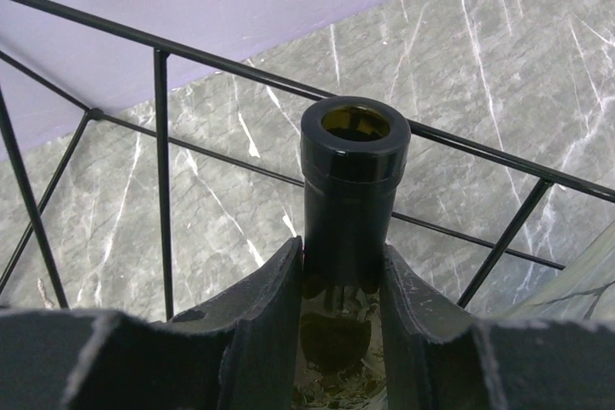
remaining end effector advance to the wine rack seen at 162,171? ~5.1 cm.
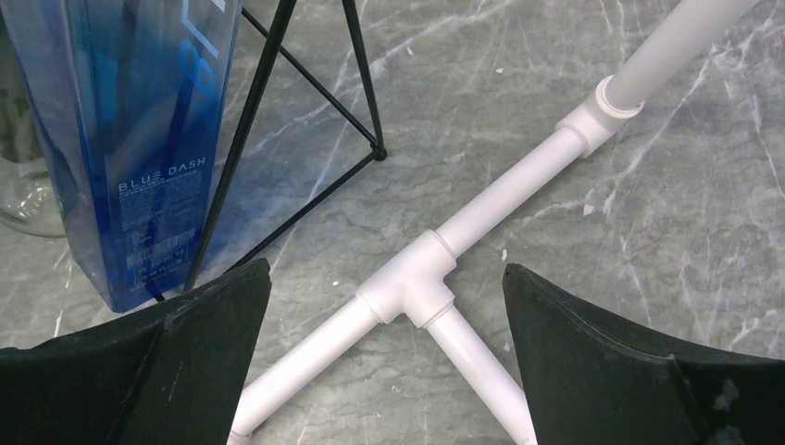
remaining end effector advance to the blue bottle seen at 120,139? ~4.9 cm.
